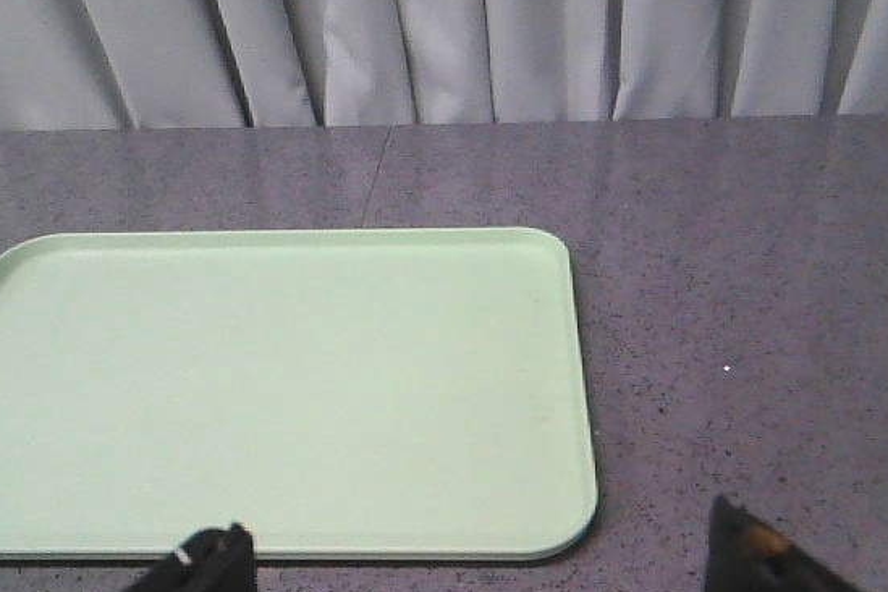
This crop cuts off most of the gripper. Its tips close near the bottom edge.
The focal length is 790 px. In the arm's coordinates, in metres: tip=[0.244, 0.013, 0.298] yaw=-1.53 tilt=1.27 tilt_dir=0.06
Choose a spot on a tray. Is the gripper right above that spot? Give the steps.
Tray: at (262, 387)
Where the gripper would land: below the image
Error right in the image ≈ -0.125 m
Error up in the image ≈ 0.260 m
Image right, in the arm's axes = (cos(yaw), sin(yaw)) = (cos(-1.53), sin(-1.53)) = (0.041, -0.999)
Image up, in the arm's axes = (-sin(yaw), cos(yaw)) = (0.999, 0.041)
Move = error right × image right + error up × image up = -0.125 × (0.041, -0.999) + 0.260 × (0.999, 0.041) = (0.255, 0.136) m
Target = tip + move = (0.244, 0.013) + (0.255, 0.136) = (0.499, 0.149) m
Length of the move = √(0.255² + 0.136²) = 0.289 m
Lined up (within 0.02 m)? 0.289 ≥ 0.02, so no
